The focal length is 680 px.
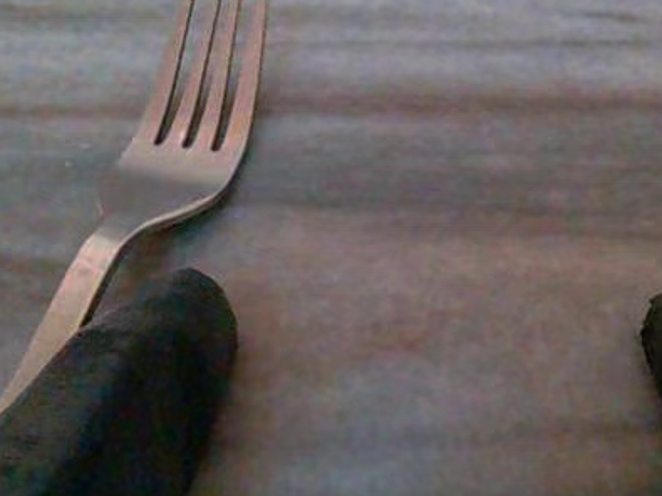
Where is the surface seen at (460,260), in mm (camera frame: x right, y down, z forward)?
(21, 2, 107)

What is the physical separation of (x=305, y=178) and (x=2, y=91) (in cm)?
6.9

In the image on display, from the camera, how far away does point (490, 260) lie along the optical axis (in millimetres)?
106

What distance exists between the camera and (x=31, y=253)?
115mm

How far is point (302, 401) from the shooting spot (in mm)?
95

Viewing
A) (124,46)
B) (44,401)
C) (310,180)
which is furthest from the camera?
(124,46)

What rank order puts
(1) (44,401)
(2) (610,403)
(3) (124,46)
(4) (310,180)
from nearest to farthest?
1. (1) (44,401)
2. (2) (610,403)
3. (4) (310,180)
4. (3) (124,46)

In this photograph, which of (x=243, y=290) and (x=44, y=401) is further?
(x=243, y=290)

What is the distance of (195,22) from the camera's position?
153 mm

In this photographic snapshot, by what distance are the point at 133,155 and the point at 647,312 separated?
3.64 inches

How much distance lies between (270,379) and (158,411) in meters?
0.023

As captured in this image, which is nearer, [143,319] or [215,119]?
[143,319]

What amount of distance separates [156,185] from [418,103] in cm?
5.1

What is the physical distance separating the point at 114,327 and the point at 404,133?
67 mm

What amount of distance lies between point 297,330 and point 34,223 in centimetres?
5.1

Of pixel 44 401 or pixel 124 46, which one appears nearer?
pixel 44 401

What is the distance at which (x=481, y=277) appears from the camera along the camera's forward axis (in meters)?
0.104

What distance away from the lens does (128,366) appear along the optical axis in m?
0.073

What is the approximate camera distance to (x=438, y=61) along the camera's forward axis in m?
0.138

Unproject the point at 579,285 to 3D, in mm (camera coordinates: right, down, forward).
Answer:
(38, 6, 102)

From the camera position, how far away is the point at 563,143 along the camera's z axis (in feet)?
0.396

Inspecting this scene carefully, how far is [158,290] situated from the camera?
9.2 cm

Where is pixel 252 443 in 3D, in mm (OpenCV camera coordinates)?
(-11, 26, 92)
